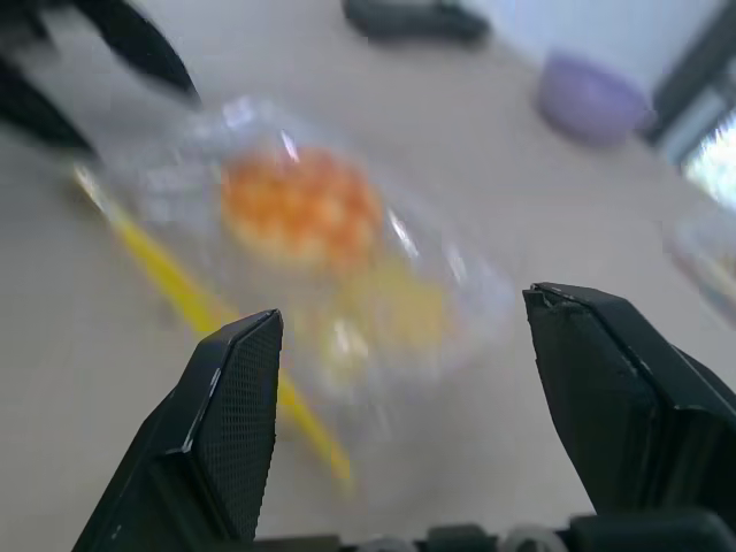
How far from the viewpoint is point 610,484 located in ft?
0.223

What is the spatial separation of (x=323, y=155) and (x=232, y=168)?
5.6 cm

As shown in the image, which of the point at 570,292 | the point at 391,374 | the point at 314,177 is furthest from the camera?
the point at 314,177

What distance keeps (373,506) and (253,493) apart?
97mm

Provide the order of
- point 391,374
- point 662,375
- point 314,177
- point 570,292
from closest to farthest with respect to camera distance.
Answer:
point 662,375 → point 570,292 → point 391,374 → point 314,177

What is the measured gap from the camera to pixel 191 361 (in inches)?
2.87

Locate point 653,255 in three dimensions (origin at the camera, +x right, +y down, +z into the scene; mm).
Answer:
(220, -15, 342)

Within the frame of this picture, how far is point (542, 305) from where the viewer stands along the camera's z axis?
0.092 metres

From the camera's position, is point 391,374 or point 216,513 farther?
point 391,374

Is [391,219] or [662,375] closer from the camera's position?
[662,375]

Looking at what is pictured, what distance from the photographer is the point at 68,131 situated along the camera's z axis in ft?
0.660

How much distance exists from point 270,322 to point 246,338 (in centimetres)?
1.6

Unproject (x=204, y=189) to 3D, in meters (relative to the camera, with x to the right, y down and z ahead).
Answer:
(-0.080, -0.043, 0.228)

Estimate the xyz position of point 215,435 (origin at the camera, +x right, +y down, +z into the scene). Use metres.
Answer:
(-0.021, 0.023, 0.065)

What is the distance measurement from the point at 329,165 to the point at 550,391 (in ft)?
0.674

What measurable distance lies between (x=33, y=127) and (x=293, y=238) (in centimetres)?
12.2

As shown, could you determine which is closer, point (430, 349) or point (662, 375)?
point (662, 375)

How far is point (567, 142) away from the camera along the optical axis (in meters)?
0.432

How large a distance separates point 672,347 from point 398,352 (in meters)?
0.148

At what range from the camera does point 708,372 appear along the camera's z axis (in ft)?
0.203

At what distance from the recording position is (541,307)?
0.305 ft

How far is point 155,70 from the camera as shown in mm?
230

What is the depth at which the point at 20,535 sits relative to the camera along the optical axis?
123 mm
